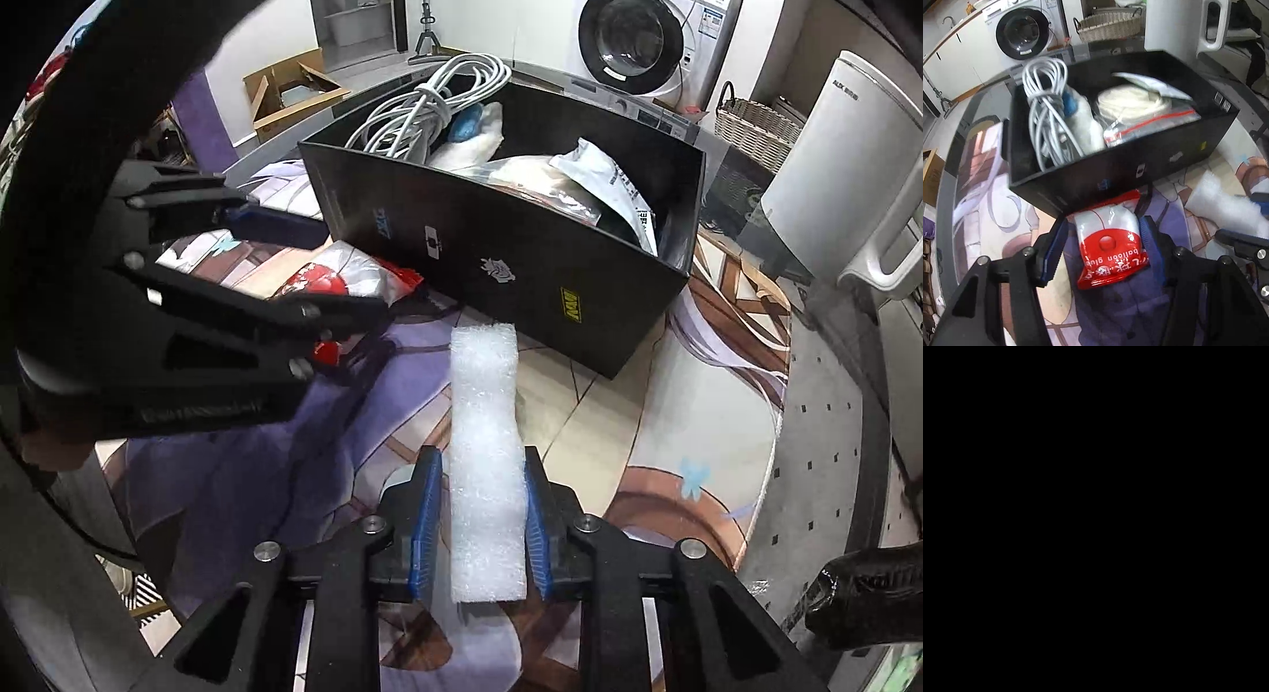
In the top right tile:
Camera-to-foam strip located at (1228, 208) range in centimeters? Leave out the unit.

9.4

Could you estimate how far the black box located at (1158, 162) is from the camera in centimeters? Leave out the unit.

11.5

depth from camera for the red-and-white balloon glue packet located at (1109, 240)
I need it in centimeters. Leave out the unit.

10.8

